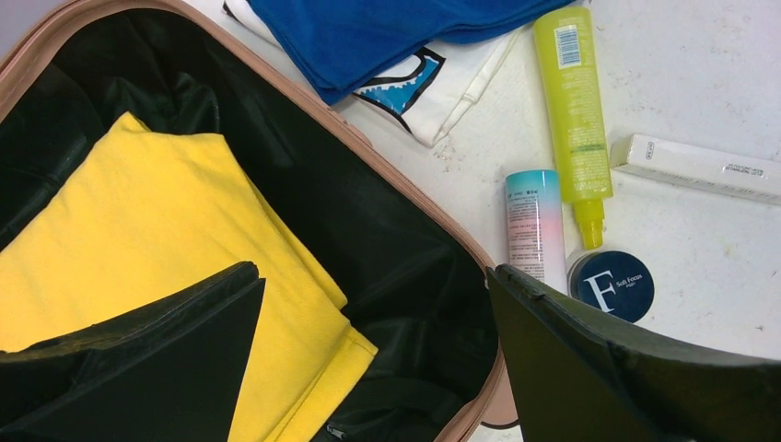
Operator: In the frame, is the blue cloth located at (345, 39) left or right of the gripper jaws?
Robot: left
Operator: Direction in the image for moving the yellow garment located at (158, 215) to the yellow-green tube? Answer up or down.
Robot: up
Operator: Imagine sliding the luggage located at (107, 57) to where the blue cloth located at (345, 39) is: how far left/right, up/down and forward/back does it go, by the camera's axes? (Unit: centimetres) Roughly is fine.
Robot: 19 to the right, 3 up and 3 forward
